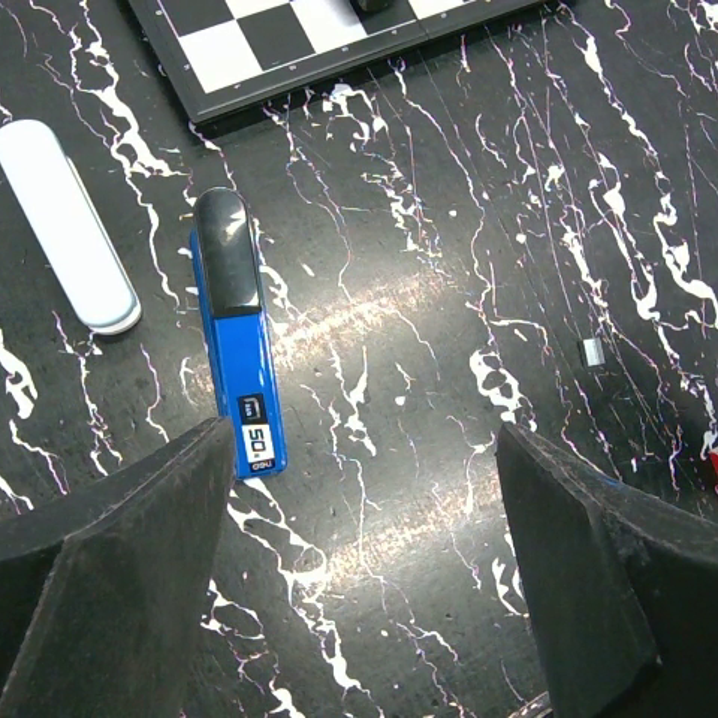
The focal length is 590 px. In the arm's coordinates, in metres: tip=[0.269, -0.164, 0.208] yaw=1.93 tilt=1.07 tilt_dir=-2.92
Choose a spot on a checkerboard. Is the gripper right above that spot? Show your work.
Checkerboard: at (231, 53)
Where the gripper would land: (286, 452)
Error right in the picture: about -0.042 m
Error up in the picture: about 0.227 m
Picture right, in the arm's axes = (cos(yaw), sin(yaw)) = (cos(1.93), sin(1.93)) = (-0.352, 0.936)
Picture up, in the arm's axes = (-sin(yaw), cos(yaw)) = (-0.936, -0.352)
Move = error right * picture right + error up * picture up = -0.042 * (-0.352, 0.936) + 0.227 * (-0.936, -0.352) = (-0.198, -0.119) m
Target = tip + move = (0.269, -0.164) + (-0.198, -0.119) = (0.071, -0.283) m
Length of the move = sqrt((-0.198)^2 + (-0.119)^2) = 0.231 m
Lined up (within 0.02 m)? 0.231 >= 0.02, so no
